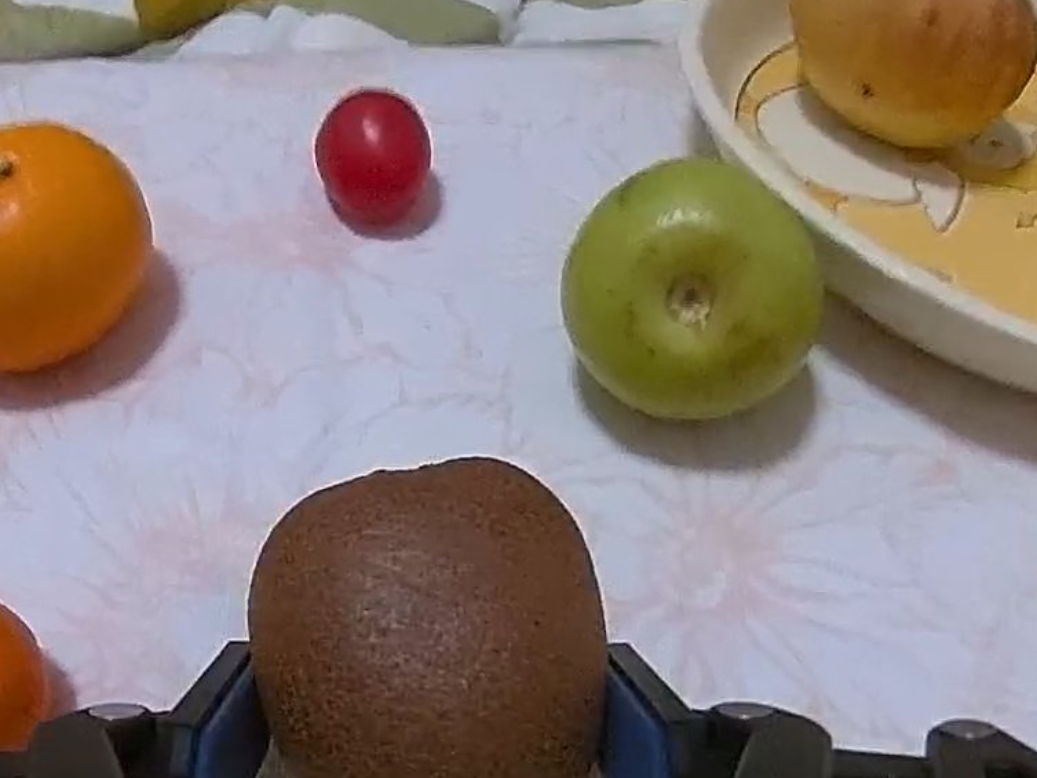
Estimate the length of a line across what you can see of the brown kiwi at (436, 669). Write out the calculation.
True size ≈ 4.4 cm
Edges: (266, 711), (605, 629)
Apparent size = √((605 - 266)² + (711 - 629)²) = 349 px
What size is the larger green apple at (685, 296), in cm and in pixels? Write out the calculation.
True size ≈ 5.1 cm
Edges: (593, 379), (788, 206)
Apparent size = √((788 - 593)² + (379 - 206)²) = 261 px
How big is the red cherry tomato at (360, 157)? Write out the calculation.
True size ≈ 2.8 cm
Edges: (316, 157), (430, 157)
Apparent size = 430 - 316 = 114 px
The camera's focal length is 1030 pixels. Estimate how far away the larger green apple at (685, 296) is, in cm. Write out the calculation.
Depth = focal length · true size / apparent size = 1030 · 5.1 / 261 = 20.1 cm
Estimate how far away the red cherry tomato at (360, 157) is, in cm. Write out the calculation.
Depth = focal length · true size / apparent size = 1030 · 2.8 / 114 = 25.3 cm
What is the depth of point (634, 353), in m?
0.191
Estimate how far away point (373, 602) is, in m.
0.119
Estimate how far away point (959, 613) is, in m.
0.182
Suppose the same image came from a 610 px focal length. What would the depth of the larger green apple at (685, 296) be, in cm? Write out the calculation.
Depth = focal length · true size / apparent size = 610 · 5.1 / 261 = 11.9 cm
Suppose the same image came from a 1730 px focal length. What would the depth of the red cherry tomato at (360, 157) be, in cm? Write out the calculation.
Depth = focal length · true size / apparent size = 1730 · 2.8 / 114 = 42.5 cm
